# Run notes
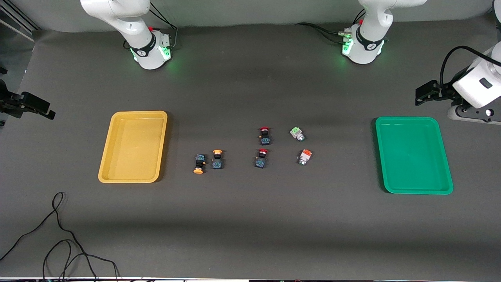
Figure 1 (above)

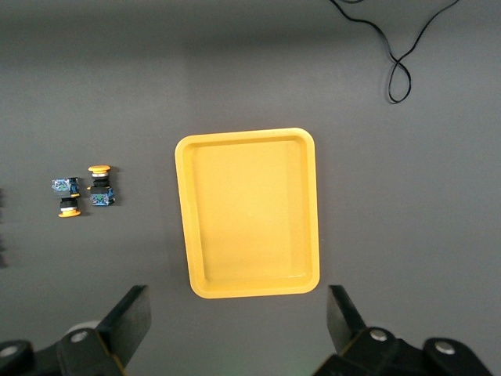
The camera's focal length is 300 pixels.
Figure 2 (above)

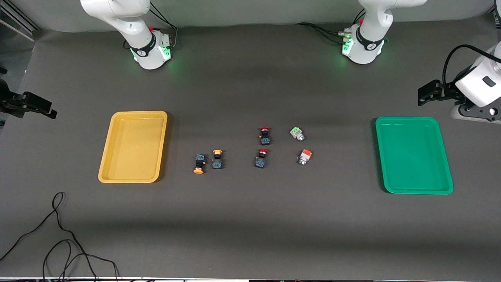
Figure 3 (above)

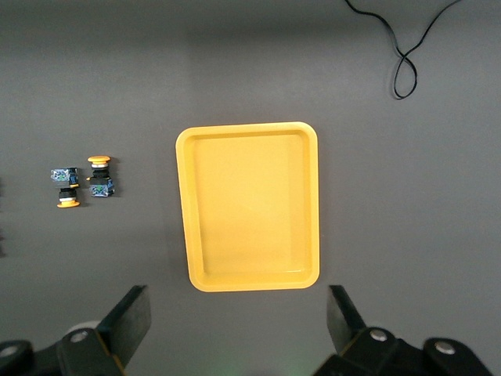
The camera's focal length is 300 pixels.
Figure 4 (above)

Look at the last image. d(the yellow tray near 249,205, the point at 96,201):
32.0 centimetres
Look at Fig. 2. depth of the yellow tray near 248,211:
62.3 centimetres
